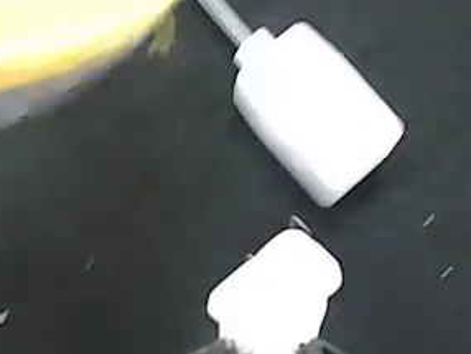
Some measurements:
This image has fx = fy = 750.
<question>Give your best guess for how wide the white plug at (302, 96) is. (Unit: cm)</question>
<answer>3.7 cm</answer>
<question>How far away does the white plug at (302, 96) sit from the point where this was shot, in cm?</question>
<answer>23.2 cm</answer>
